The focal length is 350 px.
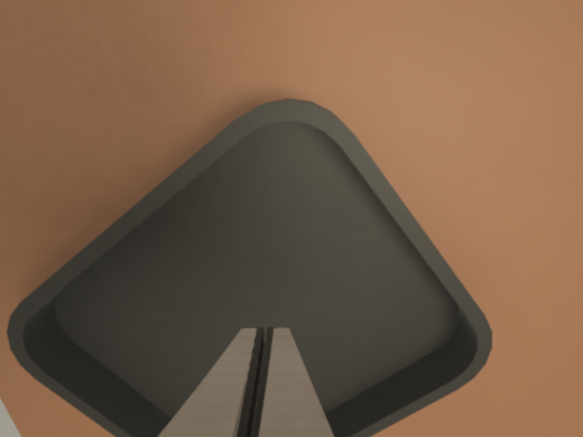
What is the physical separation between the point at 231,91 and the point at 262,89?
0.043 feet

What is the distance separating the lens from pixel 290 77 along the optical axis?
0.467 feet

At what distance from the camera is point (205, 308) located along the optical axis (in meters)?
0.18

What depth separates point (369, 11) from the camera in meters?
0.13

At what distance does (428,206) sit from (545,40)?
0.08m

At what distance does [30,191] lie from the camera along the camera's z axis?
16.6 centimetres

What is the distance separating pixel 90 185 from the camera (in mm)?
163

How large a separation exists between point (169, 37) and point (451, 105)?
4.66 inches

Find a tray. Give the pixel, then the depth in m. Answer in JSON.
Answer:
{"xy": [255, 268], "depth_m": 0.172}

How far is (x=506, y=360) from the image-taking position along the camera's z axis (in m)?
0.19

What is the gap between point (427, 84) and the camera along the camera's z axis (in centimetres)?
14.0

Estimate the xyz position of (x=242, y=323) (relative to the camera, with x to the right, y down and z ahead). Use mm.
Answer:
(-25, 55, 184)

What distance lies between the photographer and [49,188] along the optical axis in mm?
165

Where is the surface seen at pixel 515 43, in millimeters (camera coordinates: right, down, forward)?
(90, -70, 133)

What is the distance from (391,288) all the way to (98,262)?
0.14 meters
